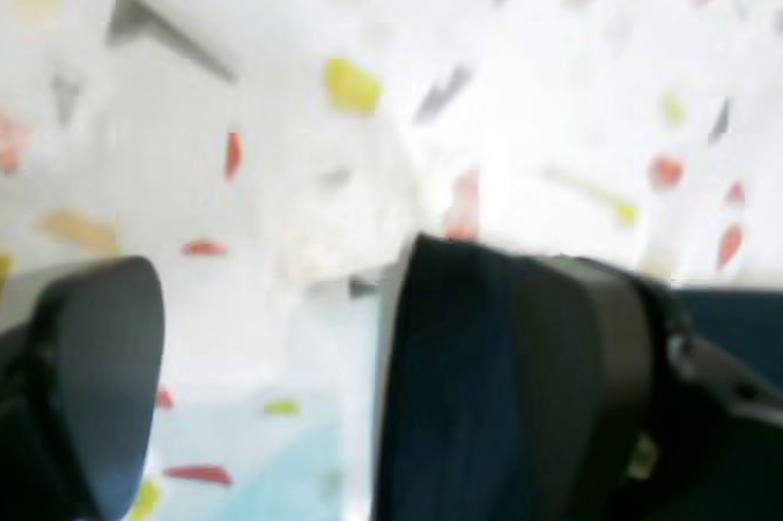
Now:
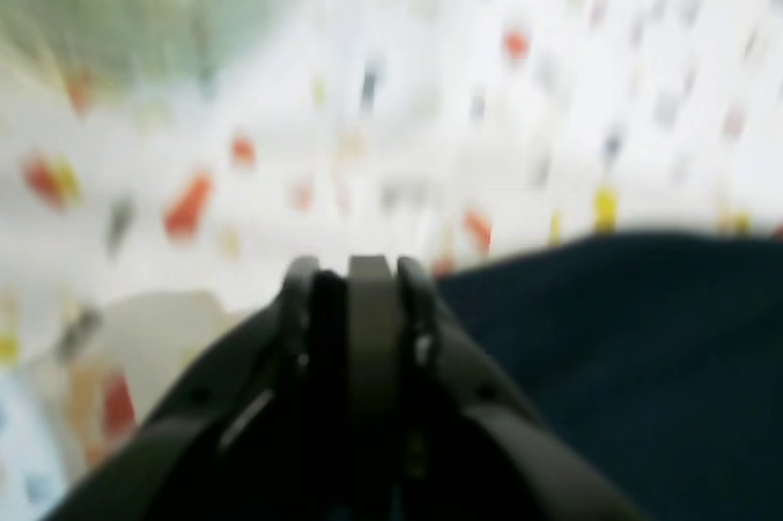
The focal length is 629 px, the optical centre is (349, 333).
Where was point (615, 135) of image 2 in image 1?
out of view
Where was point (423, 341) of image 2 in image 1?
on the gripper
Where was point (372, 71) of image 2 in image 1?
out of view
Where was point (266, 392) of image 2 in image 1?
on the gripper
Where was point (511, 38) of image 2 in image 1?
out of view
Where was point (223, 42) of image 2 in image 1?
out of view
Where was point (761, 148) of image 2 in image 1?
out of view
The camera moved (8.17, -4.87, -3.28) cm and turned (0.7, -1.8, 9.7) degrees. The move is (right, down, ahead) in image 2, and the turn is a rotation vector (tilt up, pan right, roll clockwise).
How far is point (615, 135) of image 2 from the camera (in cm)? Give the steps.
Match in image 1: out of view, so can't triangulate
Depth ≈ 20.4 cm
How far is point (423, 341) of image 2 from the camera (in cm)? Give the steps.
Match in image 1: it moves with the camera, so can't triangulate
Depth ≈ 9.7 cm
